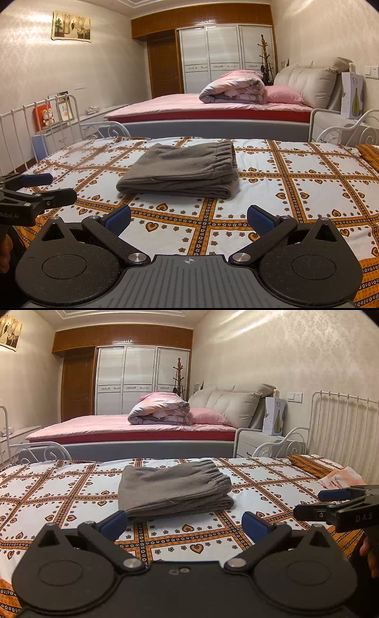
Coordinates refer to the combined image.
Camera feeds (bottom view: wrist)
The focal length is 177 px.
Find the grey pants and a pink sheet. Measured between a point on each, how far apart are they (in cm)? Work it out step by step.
Grey pants: pixel (174, 487), depth ~ 46.8 cm
Pink sheet: pixel (118, 426), depth ~ 137.5 cm
Difference in the image plane ~ 67.3 cm
Depth difference = 137.5 - 46.8 = 90.7 cm
Total distance = sqrt(difference in the image plane**2 + depth difference**2) = sqrt(67.3**2 + 90.7**2) = 112.9 cm
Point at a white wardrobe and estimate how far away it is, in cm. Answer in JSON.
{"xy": [142, 378], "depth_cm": 355.3}
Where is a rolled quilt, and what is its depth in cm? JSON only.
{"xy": [161, 409], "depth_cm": 145.0}
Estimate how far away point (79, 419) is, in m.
1.916
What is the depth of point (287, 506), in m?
0.473
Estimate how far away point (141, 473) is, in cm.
52.7
